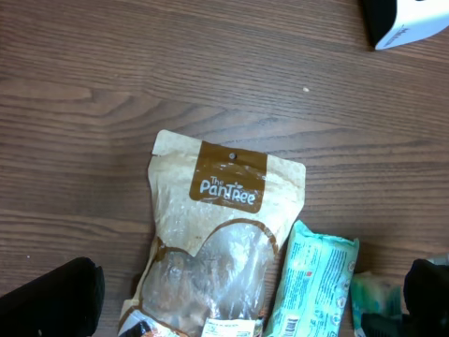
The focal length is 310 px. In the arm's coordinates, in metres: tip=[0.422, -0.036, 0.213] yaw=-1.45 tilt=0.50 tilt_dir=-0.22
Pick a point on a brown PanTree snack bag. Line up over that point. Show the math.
Brown PanTree snack bag: at (229, 191)
Going straight down, the gripper lands at: (205, 207)
Gap right in the picture ~ 0.023 m
Gap up in the picture ~ 0.015 m
Picture right, in the arm's axes = (cos(yaw), sin(yaw)) = (cos(-1.45), sin(-1.45)) = (0.121, -0.993)
Picture up, in the arm's axes = (-sin(yaw), cos(yaw)) = (0.993, 0.121)
Move = gap right * picture right + gap up * picture up = 0.023 * (0.121, -0.993) + 0.015 * (0.993, 0.121) = (0.018, -0.021) m
Target = tip + move = (0.422, -0.036) + (0.018, -0.021) = (0.440, -0.057) m
Distance to move = sqrt(0.018**2 + (-0.021)**2) = 0.028 m
Already lined up (within 0.02 m)? 0.028 >= 0.02, so no
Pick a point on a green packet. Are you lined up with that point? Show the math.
Green packet: at (321, 257)
Going straight down, the gripper lands at: (205, 207)
Gap right in the picture ~ 0.117 m
Gap up in the picture ~ -0.051 m
Picture right, in the arm's axes = (cos(yaw), sin(yaw)) = (cos(-1.45), sin(-1.45)) = (0.121, -0.993)
Picture up, in the arm's axes = (-sin(yaw), cos(yaw)) = (0.993, 0.121)
Move = gap right * picture right + gap up * picture up = 0.117 * (0.121, -0.993) + (-0.051) * (0.993, 0.121) = (-0.036, -0.122) m
Target = tip + move = (0.422, -0.036) + (-0.036, -0.122) = (0.386, -0.158) m
Distance to move = sqrt((-0.036)**2 + (-0.122)**2) = 0.127 m
Lined up (within 0.02 m)? 0.127 >= 0.02, so no
